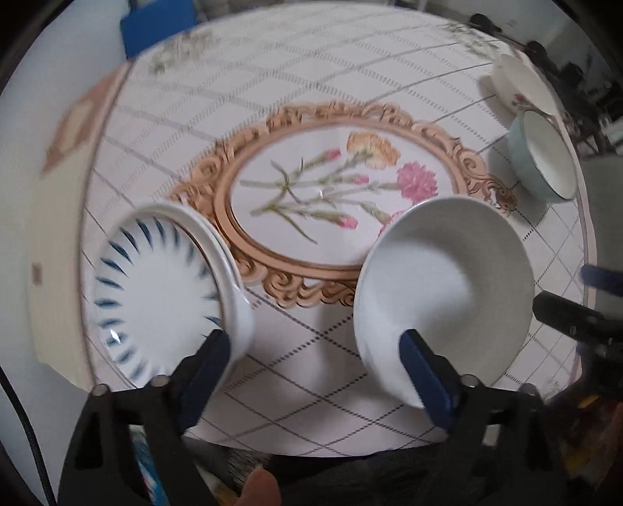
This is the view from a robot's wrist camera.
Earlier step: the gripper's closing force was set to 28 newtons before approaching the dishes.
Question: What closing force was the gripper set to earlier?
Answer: 28 newtons.

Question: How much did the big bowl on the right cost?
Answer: The photo can't tell me what the bowl cost.

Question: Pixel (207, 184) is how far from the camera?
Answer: Its depth is about 223 mm.

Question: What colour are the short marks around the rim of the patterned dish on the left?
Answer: The marks are blue.

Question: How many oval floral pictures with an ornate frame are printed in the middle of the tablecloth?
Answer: Just one.

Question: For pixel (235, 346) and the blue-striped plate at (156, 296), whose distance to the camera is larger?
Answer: the blue-striped plate at (156, 296)

